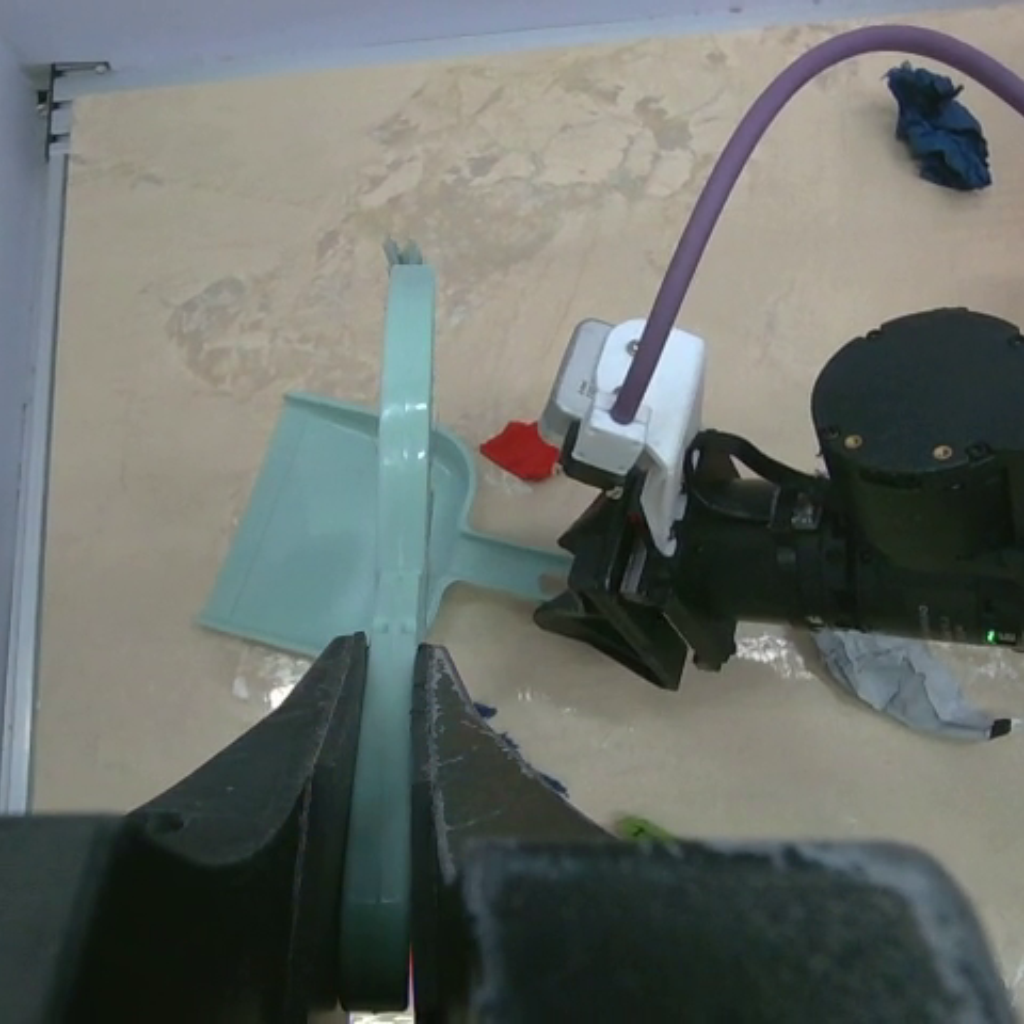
What is the true length of the dark blue scrap located at (941, 133), not its size in pixels? In cm, please. Digits only.
Answer:
8.7
Quick check: width of the dark blue scrap located at (941, 133)? In cm, please. Digits only.
Answer:
4.5
distance the dark blue scrap located at (941, 133) and the red scrap located at (515, 449)
In cm, please. Digits only.
Answer:
33.9
From where this photo was taken, how far away is the dark blue scrap located at (941, 133)? In cm, please. Digits only.
Answer:
51.3
